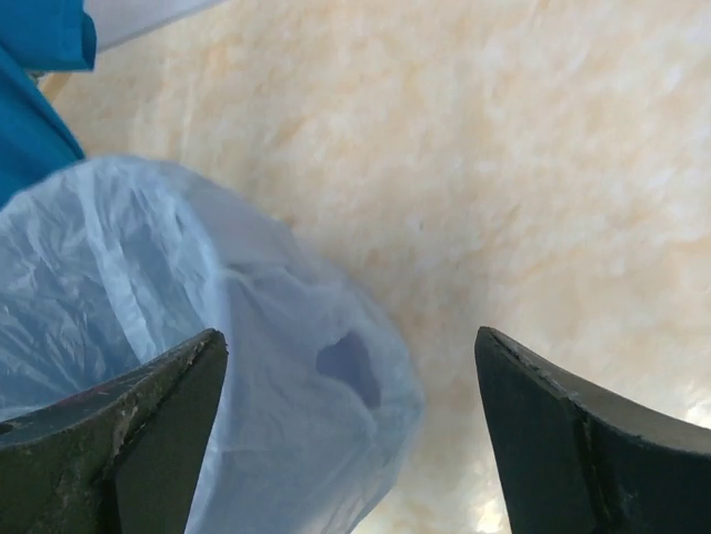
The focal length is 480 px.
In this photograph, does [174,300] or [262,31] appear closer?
[174,300]

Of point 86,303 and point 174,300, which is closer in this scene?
point 174,300

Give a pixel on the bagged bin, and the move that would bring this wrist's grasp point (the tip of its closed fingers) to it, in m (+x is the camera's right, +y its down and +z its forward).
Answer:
[112, 289], offset (-0.143, -0.008, 0.137)

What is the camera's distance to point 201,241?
0.714ft

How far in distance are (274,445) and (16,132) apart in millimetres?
449

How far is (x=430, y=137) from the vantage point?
19.72 inches

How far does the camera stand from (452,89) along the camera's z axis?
1.653 feet

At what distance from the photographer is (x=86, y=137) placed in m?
0.775

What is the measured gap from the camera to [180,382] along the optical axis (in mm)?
110

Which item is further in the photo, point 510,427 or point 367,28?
point 367,28

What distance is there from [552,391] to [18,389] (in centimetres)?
35.3

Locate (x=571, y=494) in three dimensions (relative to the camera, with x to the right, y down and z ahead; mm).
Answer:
(38, 40, 83)

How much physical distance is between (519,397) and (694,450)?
0.050m

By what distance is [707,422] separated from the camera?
1.115ft

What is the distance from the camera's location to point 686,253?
37.3cm

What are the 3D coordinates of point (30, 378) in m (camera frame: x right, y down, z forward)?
(-0.220, 0.076, 0.324)

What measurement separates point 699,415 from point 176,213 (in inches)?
14.95

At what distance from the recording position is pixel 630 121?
0.418 meters
